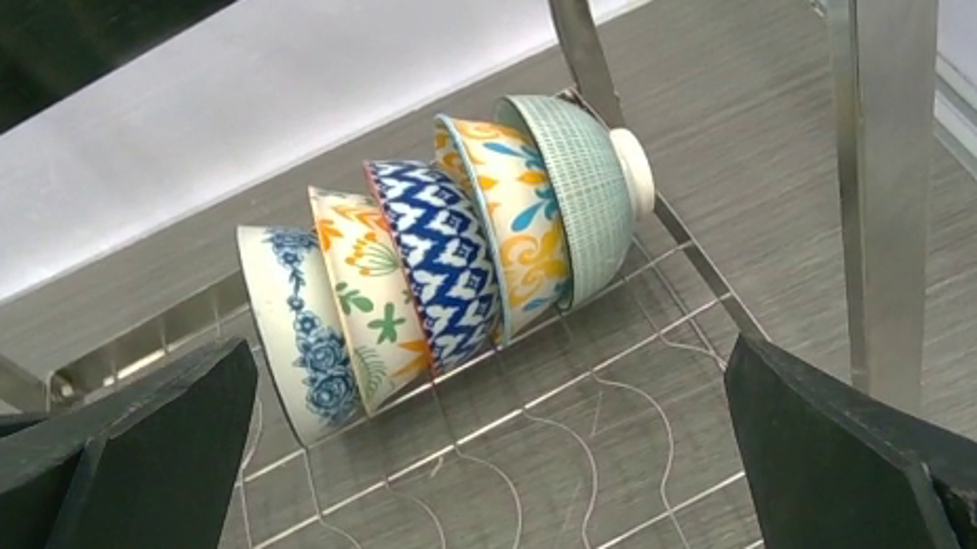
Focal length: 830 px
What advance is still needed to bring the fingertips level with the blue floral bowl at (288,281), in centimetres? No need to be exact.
16 cm
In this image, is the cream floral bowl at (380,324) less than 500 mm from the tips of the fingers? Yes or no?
yes
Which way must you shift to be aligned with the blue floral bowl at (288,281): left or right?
left
